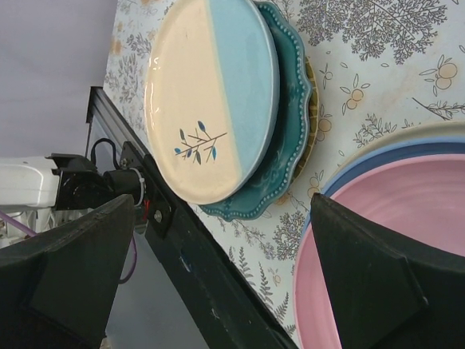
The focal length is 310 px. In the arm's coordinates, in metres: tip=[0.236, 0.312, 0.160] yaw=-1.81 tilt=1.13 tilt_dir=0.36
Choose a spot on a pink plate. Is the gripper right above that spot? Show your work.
Pink plate: at (424, 197)
Where the gripper would land: (341, 186)
Offset right in the image ≈ 0.050 m
Offset up in the image ≈ -0.003 m
Image right, in the arm's axes = (cos(yaw), sin(yaw)) = (cos(-1.81), sin(-1.81)) = (-0.237, -0.972)
Image up, in the arm's axes = (-sin(yaw), cos(yaw)) = (0.972, -0.237)
Move = offset right × image right + offset up × image up = 0.050 × (-0.237, -0.972) + (-0.003) × (0.972, -0.237) = (-0.015, -0.048) m
New position = tip + move = (0.236, 0.312) + (-0.015, -0.048) = (0.221, 0.264) m
Distance to move = √((-0.015)² + (-0.048)²) = 0.050 m
Lined up (within 0.02 m)? 0.050 ≥ 0.02, so no
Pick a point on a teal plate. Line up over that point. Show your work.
Teal plate: at (268, 184)
Where the gripper would land: (341, 186)
Offset right in the image ≈ -0.060 m
Offset up in the image ≈ -0.003 m
Image right, in the arm's axes = (cos(yaw), sin(yaw)) = (cos(-1.81), sin(-1.81)) = (-0.237, -0.972)
Image up, in the arm's axes = (-sin(yaw), cos(yaw)) = (0.972, -0.237)
Move = offset right × image right + offset up × image up = -0.060 × (-0.237, -0.972) + (-0.003) × (0.972, -0.237) = (0.011, 0.059) m
New position = tip + move = (0.236, 0.312) + (0.011, 0.059) = (0.247, 0.371) m
Distance to move = √(0.011² + 0.059²) = 0.060 m
Already lined up (within 0.02 m)? 0.060 ≥ 0.02, so no
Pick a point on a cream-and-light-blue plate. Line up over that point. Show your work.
Cream-and-light-blue plate: at (213, 85)
Where the gripper would land: (341, 186)
Offset right in the image ≈ -0.115 m
Offset up in the image ≈ 0.084 m
Image right, in the arm's axes = (cos(yaw), sin(yaw)) = (cos(-1.81), sin(-1.81)) = (-0.237, -0.972)
Image up, in the arm's axes = (-sin(yaw), cos(yaw)) = (0.972, -0.237)
Move = offset right × image right + offset up × image up = -0.115 × (-0.237, -0.972) + 0.084 × (0.972, -0.237) = (0.109, 0.092) m
New position = tip + move = (0.236, 0.312) + (0.109, 0.092) = (0.345, 0.404) m
Distance to move = √(0.109² + 0.092²) = 0.143 m
Already lined up (within 0.02 m)? 0.143 ≥ 0.02, so no
